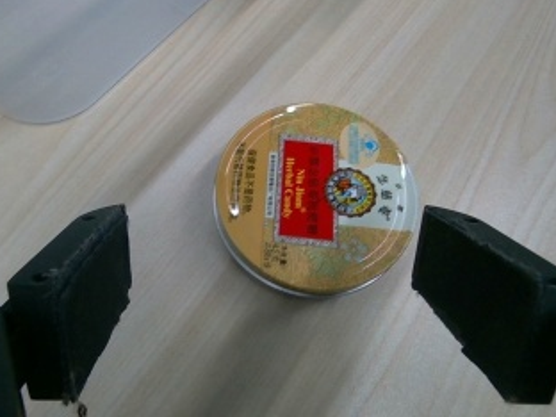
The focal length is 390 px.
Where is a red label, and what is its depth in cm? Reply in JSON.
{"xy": [309, 164], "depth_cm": 13.6}
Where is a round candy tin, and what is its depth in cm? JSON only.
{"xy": [316, 189], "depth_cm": 13.3}
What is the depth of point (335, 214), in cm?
13.0
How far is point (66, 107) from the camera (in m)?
0.169
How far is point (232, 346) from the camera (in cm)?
13.7
